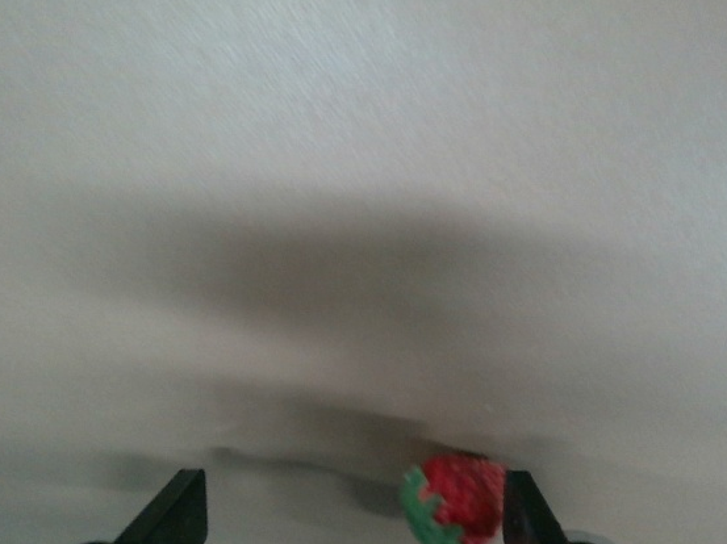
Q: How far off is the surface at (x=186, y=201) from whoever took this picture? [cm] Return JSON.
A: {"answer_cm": 14.4}
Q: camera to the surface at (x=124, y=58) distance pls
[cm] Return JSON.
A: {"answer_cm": 13.5}
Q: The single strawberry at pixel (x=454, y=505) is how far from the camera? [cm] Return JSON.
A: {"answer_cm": 14.4}
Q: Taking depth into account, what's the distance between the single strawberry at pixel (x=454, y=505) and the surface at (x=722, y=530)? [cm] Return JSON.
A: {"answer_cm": 11.2}
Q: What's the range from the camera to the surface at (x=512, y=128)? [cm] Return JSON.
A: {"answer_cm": 14.3}
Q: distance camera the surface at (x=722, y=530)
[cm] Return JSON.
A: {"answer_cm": 17.5}
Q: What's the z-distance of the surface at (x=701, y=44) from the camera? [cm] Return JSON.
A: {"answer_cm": 14.0}
